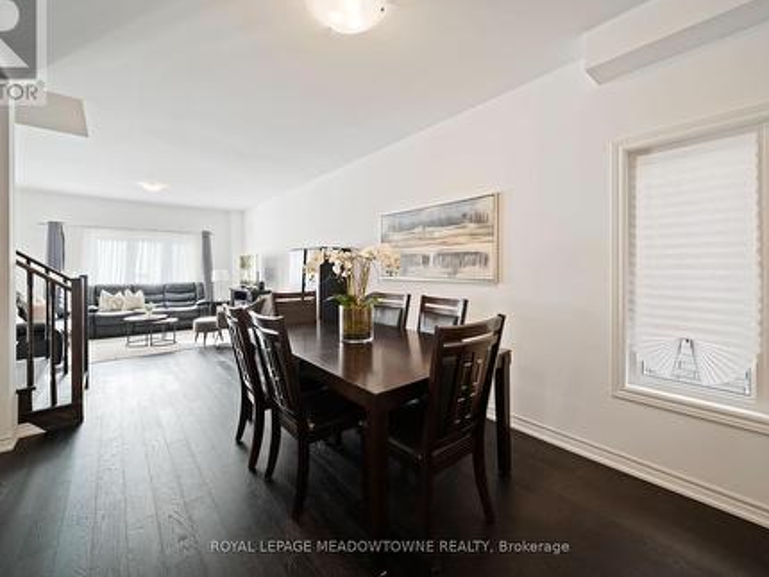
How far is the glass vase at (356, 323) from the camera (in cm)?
222.9
